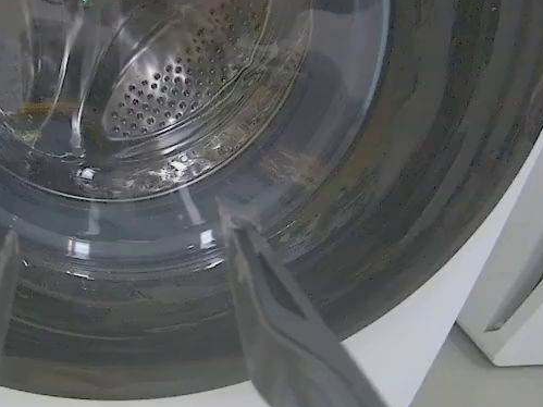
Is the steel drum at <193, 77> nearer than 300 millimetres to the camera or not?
No
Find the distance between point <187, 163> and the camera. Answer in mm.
401 millimetres
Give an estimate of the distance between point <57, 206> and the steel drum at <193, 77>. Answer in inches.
5.4 inches
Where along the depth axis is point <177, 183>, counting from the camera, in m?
0.402 metres
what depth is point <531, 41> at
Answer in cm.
33.8 centimetres
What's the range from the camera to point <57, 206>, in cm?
37.1 centimetres
